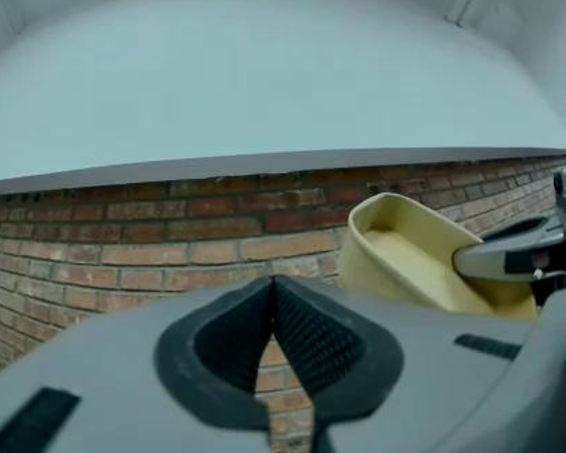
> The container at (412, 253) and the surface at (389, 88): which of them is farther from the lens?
surface at (389, 88)
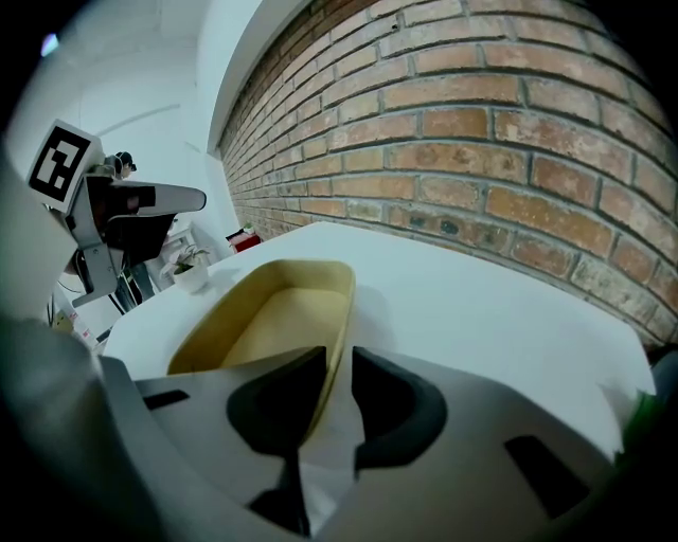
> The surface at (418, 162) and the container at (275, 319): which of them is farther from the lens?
surface at (418, 162)
